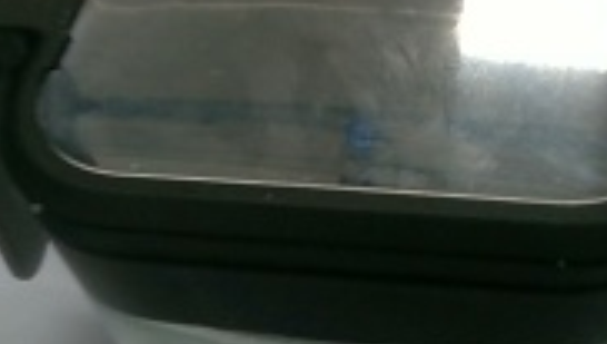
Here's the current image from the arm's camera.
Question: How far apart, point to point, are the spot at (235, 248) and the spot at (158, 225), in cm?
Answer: It comes to 0.8 centimetres.

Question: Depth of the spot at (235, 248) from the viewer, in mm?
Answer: Estimated at 74 millimetres.

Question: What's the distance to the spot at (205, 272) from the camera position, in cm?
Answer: Maybe 7.5 centimetres.

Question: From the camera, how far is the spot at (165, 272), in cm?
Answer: 7.6 centimetres from the camera.

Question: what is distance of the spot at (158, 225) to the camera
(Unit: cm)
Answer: 7.3 centimetres.

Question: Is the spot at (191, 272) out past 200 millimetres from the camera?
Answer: No

